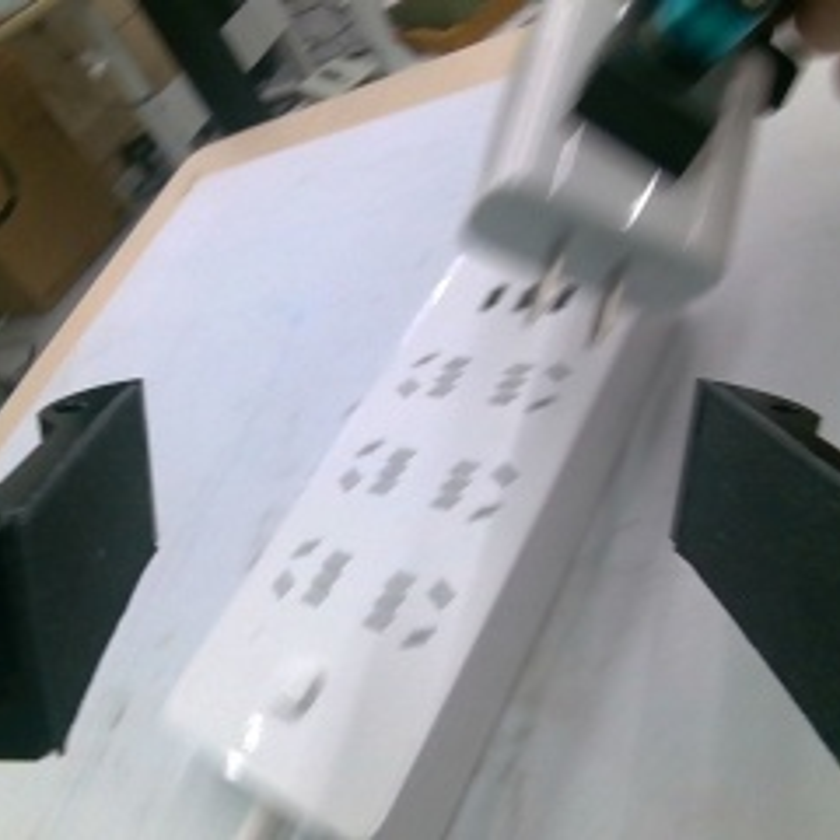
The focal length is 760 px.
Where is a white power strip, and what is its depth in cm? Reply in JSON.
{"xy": [344, 691], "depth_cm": 20.6}
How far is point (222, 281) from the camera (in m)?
0.48
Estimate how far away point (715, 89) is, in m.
0.13
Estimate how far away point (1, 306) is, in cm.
255.6
